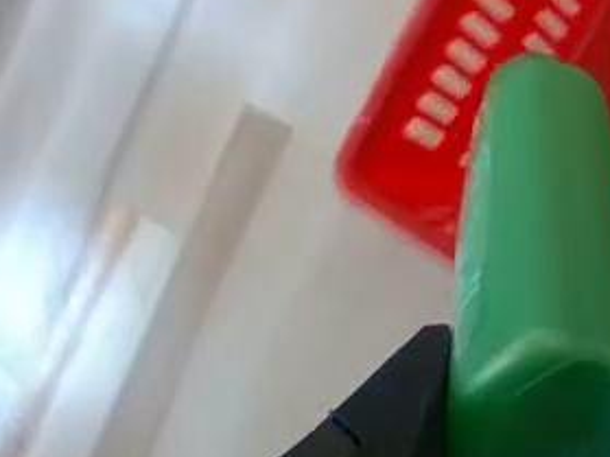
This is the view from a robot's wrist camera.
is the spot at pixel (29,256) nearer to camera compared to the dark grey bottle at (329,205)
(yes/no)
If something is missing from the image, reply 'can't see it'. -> can't see it
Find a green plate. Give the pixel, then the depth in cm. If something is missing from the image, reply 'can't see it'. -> can't see it
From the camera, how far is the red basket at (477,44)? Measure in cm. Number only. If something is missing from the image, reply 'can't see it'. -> 18.7
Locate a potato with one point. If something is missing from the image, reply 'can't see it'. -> can't see it
